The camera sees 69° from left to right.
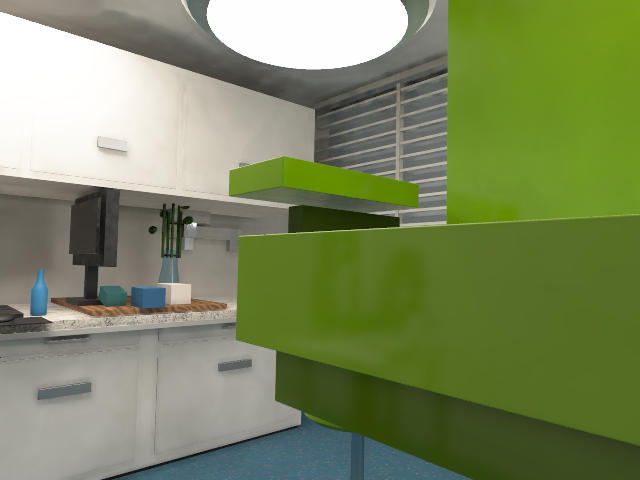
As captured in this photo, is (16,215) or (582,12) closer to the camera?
(582,12)

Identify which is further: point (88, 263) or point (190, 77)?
point (190, 77)

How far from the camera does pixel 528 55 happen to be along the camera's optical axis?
3.413 feet

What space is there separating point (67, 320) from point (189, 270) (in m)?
1.59

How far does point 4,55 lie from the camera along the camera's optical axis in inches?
91.77

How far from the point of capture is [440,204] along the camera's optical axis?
3.26m

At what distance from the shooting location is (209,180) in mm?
3071

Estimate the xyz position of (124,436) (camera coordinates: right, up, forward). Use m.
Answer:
(-1.072, -1.078, 2.546)

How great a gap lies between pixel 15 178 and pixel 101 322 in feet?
2.86

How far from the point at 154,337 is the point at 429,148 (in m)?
2.24

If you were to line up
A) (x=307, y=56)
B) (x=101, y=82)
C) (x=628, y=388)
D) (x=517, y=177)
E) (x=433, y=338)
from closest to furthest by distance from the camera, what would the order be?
1. (x=628, y=388)
2. (x=433, y=338)
3. (x=517, y=177)
4. (x=307, y=56)
5. (x=101, y=82)

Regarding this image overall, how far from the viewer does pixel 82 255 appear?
2.84 m

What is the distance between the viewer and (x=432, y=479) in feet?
8.52

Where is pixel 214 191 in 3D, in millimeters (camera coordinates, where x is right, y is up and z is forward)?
(-703, 323, 3094)

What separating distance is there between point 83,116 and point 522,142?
2.38 metres

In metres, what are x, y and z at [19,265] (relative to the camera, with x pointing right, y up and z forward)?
(-1.987, -0.169, 3.070)

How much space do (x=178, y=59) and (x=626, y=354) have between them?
3473 mm

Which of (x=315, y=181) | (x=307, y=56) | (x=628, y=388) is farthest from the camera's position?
(x=307, y=56)

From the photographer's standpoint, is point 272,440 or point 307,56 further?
point 272,440

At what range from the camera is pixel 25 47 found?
2.39m

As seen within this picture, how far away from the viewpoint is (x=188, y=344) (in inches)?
110.45

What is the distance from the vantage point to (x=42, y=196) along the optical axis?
309.8 cm

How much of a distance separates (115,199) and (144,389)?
1.08m
